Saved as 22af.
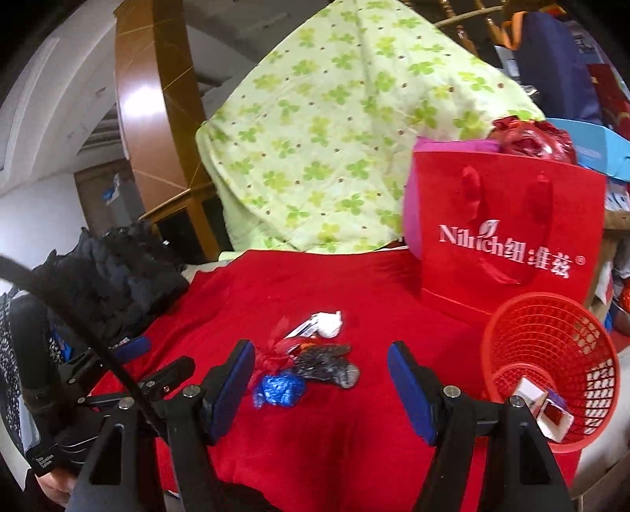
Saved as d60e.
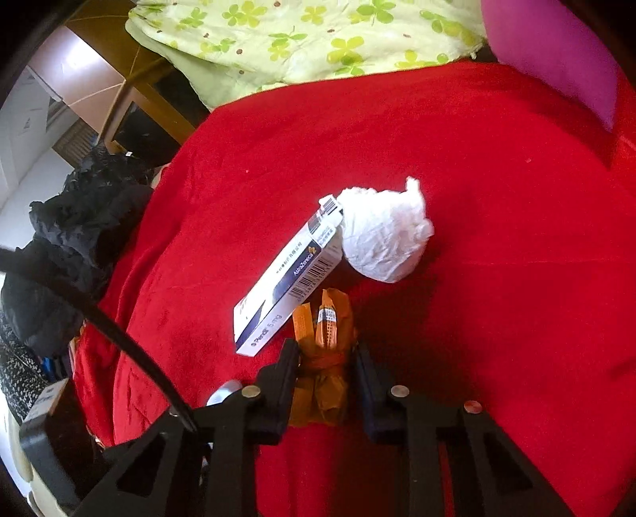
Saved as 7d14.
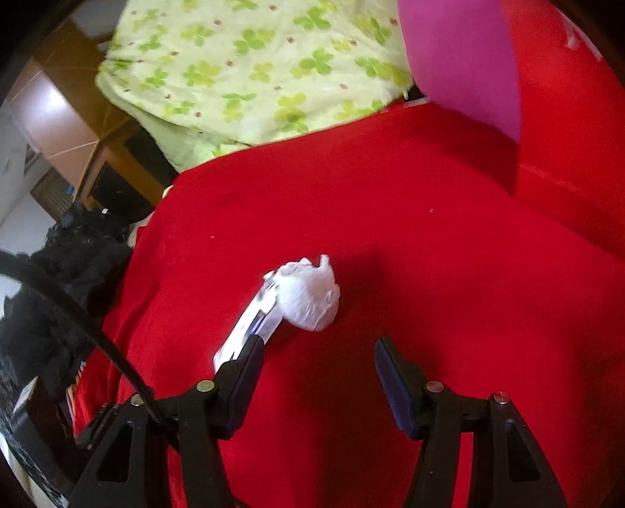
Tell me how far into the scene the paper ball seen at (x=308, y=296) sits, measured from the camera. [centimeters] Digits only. 17.4
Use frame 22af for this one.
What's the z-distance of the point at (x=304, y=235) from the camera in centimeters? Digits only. 100.5
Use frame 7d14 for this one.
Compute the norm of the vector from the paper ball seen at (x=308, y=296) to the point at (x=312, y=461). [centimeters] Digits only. 12.9
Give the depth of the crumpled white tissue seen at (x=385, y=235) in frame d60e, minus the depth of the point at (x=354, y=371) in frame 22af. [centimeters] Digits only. -26.2
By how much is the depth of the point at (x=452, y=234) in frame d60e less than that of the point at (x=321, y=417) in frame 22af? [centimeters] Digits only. 21.4
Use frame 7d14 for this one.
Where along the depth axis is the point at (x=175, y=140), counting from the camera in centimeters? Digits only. 69.0
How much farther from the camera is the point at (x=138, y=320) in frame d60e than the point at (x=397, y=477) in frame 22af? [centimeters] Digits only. 10.9
